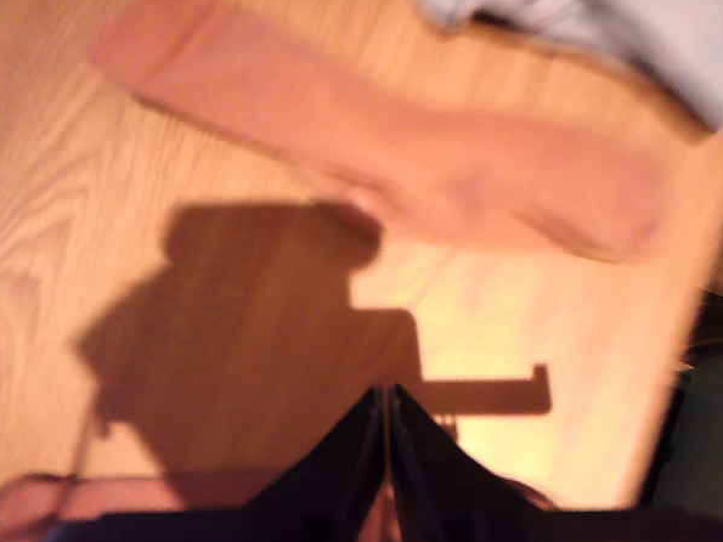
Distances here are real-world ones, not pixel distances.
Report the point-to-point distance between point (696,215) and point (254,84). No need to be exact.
about 8 inches

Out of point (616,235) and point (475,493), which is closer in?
point (475,493)

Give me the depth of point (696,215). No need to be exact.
about 9 inches

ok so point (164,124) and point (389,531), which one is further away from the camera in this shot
point (164,124)

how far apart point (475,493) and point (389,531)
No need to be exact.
about 6 inches

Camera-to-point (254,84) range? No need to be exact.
about 10 inches

